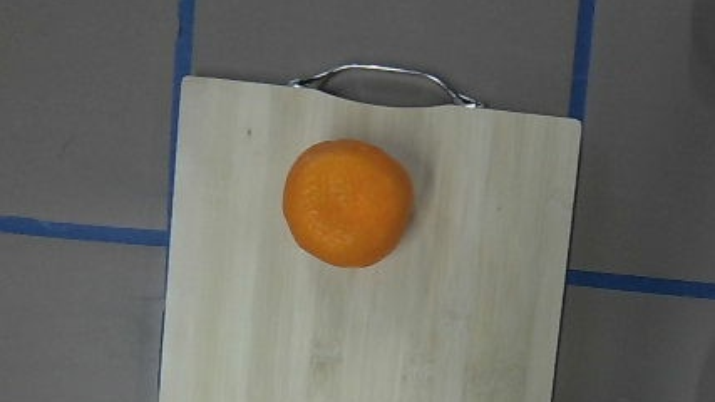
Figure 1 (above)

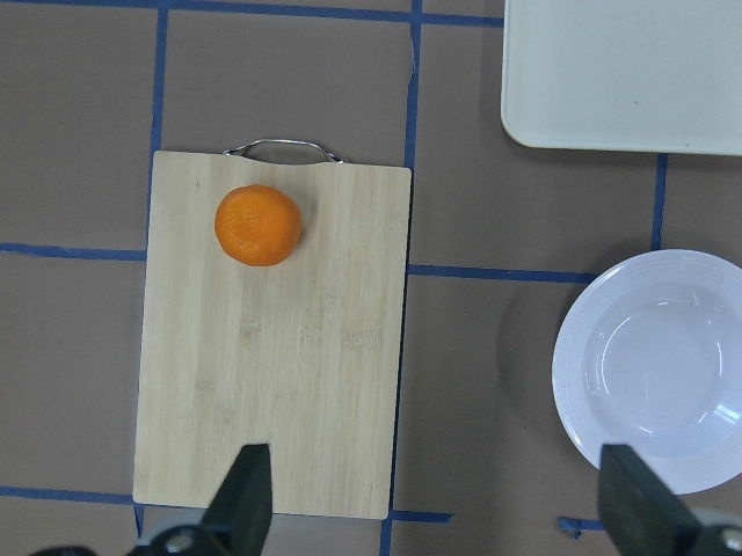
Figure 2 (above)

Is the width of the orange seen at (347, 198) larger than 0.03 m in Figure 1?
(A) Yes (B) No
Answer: A
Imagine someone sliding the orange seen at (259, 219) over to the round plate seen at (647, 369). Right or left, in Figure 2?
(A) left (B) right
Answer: B
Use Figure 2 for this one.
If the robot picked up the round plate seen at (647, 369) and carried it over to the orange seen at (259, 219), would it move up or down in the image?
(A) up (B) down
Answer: A
